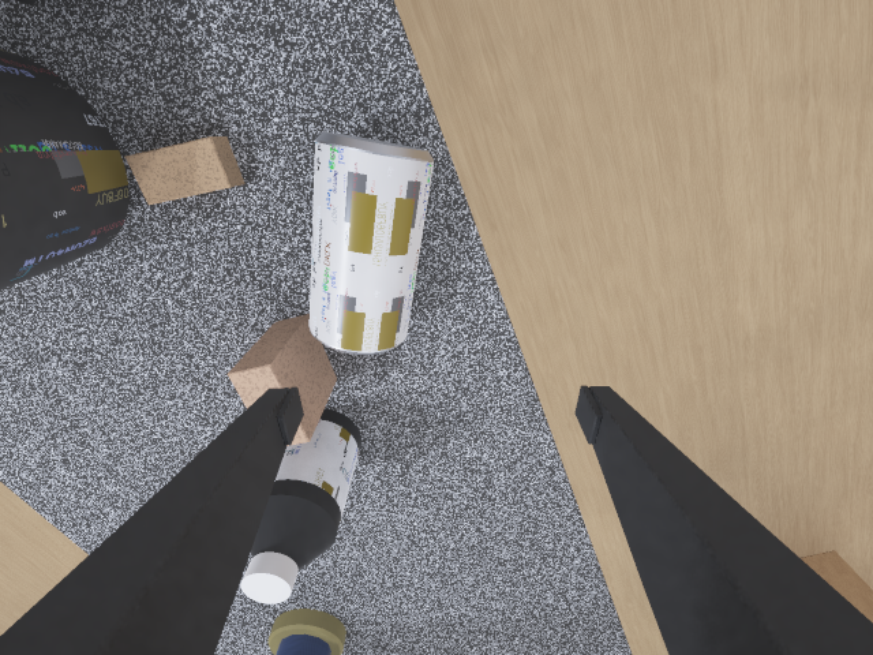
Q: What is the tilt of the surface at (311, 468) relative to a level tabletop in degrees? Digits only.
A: 90
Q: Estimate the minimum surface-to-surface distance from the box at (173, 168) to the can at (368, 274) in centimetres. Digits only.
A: 6
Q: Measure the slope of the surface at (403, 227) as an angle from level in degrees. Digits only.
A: 43
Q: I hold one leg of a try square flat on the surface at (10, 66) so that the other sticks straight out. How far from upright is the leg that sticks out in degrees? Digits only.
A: 86
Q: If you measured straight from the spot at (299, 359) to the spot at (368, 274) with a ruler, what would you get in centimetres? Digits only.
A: 9
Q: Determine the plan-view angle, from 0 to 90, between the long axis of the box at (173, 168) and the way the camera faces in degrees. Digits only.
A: 77
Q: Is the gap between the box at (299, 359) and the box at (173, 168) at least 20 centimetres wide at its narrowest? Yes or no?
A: No.
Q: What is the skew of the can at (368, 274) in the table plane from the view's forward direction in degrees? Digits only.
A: 8
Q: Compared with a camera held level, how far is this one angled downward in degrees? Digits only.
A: 65
